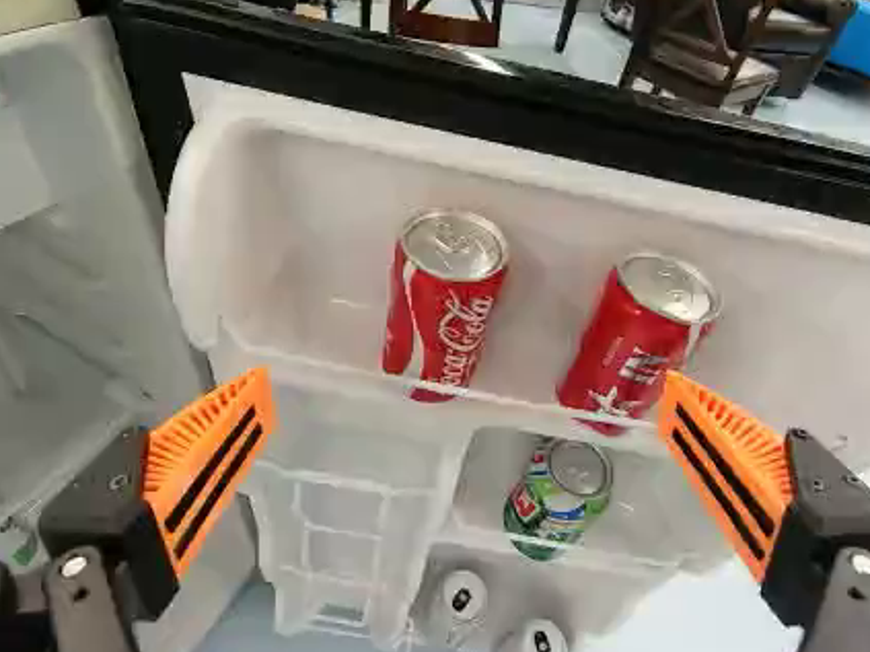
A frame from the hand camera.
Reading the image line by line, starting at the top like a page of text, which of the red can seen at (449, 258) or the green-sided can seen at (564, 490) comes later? The green-sided can.
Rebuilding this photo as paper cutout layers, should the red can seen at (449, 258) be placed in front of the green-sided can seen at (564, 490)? Yes.
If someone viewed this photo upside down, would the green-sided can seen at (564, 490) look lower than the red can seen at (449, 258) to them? No.
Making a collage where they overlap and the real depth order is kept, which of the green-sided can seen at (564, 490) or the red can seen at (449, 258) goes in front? The red can.
